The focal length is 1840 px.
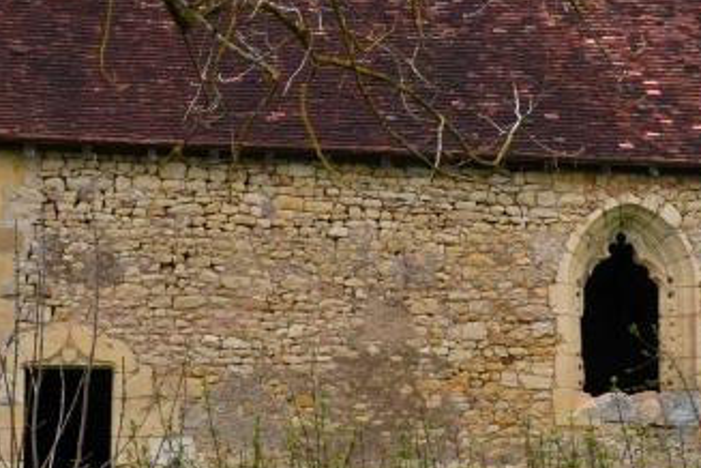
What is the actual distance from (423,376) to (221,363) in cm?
157

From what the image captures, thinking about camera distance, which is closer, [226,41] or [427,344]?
[226,41]

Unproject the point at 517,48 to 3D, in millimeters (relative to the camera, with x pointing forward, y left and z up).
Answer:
(15618, -1423, 1580)

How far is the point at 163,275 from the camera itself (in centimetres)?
1413

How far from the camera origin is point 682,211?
48.5 ft

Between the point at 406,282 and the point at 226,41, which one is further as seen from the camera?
the point at 406,282

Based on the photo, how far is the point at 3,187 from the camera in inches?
550

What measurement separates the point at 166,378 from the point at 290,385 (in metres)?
1.01

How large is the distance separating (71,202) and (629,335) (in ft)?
18.3

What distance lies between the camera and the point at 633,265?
51.0 feet

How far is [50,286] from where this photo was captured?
1402 cm

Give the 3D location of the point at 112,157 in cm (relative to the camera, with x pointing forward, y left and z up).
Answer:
(1417, 181, 58)

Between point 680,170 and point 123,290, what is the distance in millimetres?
4527

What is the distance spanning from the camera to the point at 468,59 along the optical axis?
15.4 m

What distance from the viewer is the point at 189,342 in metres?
14.1

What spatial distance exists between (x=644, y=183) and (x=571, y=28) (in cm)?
183

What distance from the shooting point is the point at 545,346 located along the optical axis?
1453 centimetres

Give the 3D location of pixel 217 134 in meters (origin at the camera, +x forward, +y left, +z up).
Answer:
(14.13, 1.01, 0.76)

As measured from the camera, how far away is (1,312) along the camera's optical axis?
13.9 meters

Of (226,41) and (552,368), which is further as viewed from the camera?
(552,368)

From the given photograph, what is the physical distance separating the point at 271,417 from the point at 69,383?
1672 mm
